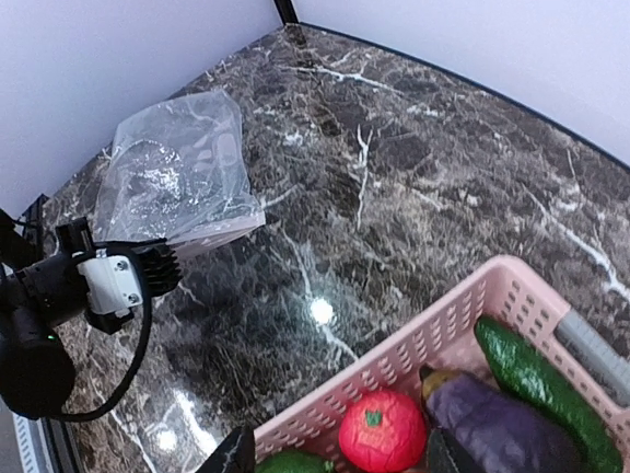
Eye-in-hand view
Operator: Sharing only one half of the picture, left or right, which half would mostly show the dark purple toy eggplant?
Robot: right
Operator: For the dark purple toy eggplant to be kept by the crop, which half of the frame should be trimmed off, left or right?
Robot: left
